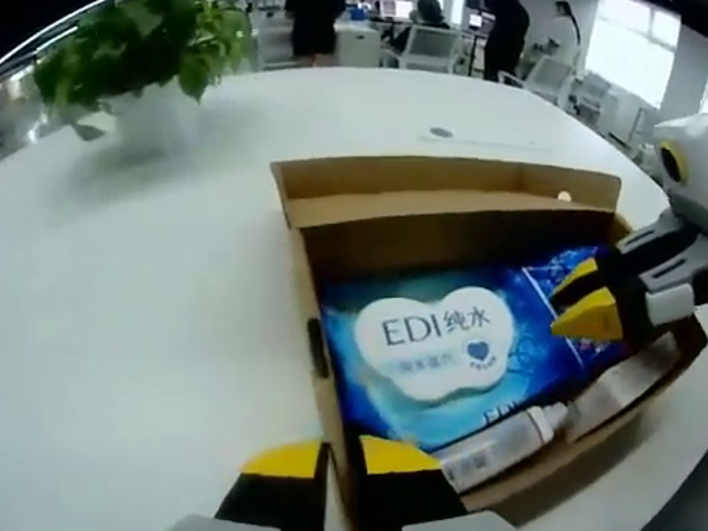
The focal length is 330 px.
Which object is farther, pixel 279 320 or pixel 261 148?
pixel 261 148

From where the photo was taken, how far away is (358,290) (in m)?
0.216

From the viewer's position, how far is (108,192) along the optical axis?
1.232ft

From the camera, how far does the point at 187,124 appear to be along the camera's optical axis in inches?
17.99

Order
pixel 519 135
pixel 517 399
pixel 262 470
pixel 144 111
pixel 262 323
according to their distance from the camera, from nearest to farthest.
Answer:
pixel 262 470 → pixel 517 399 → pixel 262 323 → pixel 144 111 → pixel 519 135

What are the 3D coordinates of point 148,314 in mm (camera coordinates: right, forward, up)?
(-174, 235, -38)

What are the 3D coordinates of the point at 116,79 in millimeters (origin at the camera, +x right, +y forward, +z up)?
(-306, 292, 256)

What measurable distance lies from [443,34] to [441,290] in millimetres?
2681

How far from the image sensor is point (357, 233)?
0.632ft

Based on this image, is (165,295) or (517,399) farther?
(165,295)

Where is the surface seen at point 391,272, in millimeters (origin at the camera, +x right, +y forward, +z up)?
(25, 221, -5)

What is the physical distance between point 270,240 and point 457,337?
0.193 meters

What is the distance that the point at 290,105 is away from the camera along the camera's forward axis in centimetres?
59.6

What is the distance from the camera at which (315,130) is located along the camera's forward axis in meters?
0.498

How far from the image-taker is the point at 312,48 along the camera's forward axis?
232.1 cm

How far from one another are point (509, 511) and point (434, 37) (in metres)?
2.789

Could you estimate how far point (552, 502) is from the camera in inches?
5.67

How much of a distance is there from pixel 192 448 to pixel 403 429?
134 millimetres

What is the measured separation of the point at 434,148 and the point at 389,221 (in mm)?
336

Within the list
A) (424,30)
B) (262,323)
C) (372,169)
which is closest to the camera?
(262,323)

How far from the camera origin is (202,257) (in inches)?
11.20

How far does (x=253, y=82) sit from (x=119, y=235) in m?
0.652

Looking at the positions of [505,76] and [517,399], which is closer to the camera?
[517,399]
